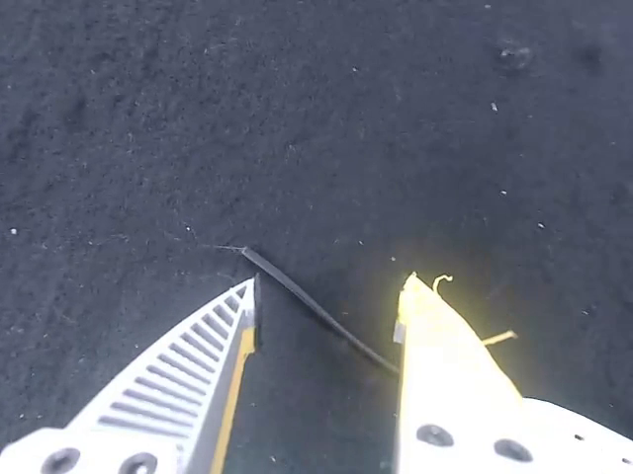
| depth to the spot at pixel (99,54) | 191 millimeters. |
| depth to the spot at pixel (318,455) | 173 millimeters. |
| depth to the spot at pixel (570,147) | 228 millimeters. |
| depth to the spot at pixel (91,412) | 80 millimeters. |
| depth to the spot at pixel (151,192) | 182 millimeters. |
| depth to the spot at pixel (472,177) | 213 millimeters. |
